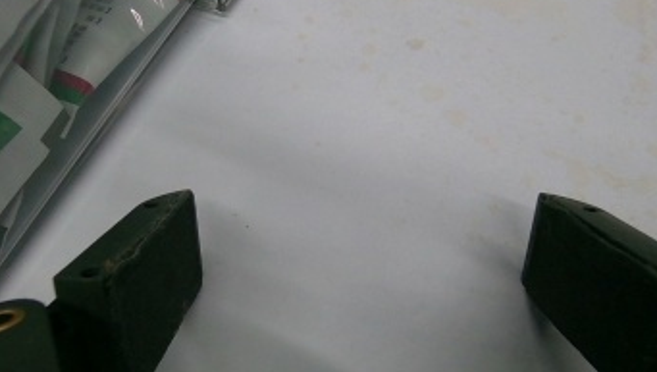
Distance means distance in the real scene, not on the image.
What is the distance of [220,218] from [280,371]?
0.041 m

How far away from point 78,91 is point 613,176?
0.475 feet

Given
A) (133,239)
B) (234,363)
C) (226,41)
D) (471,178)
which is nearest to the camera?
(133,239)

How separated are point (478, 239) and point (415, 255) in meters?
0.017

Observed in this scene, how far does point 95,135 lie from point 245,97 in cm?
4.3

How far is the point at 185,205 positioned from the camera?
0.275 feet

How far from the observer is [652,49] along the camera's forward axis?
0.142m

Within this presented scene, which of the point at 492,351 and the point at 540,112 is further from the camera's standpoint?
the point at 540,112

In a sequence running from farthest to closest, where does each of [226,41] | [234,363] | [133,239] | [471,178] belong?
[226,41] → [471,178] → [234,363] → [133,239]

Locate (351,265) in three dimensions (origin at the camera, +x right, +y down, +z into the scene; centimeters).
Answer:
(0.6, 2.0, 10.3)

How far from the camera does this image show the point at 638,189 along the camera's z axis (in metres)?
0.115

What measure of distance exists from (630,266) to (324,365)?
62mm

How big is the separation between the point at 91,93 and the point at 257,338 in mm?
77

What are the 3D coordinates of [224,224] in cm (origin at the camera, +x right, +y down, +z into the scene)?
(-2.7, 1.0, 10.8)

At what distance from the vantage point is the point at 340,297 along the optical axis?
99mm

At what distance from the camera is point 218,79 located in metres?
0.132

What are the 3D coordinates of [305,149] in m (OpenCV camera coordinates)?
(-0.007, -0.010, 0.120)

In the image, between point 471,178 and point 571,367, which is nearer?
point 571,367

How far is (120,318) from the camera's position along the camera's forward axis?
61 millimetres

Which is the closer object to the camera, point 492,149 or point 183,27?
point 492,149

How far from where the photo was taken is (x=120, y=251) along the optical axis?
0.067 m

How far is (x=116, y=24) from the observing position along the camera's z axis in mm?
118

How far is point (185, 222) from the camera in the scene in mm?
84
